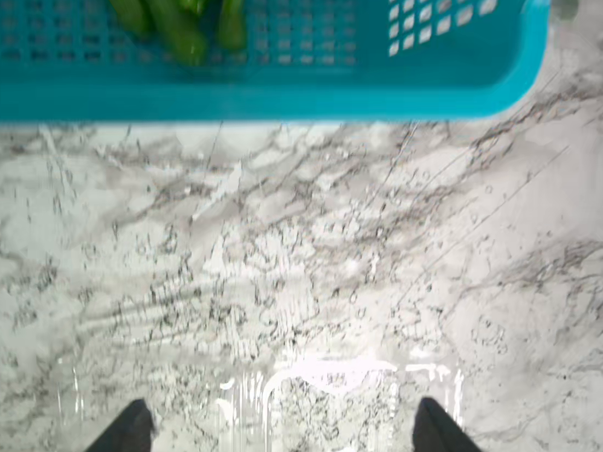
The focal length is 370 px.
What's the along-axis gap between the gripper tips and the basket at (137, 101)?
7.8cm
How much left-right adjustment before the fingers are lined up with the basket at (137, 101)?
Left 5.1cm
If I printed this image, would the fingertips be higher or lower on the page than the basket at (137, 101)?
Lower
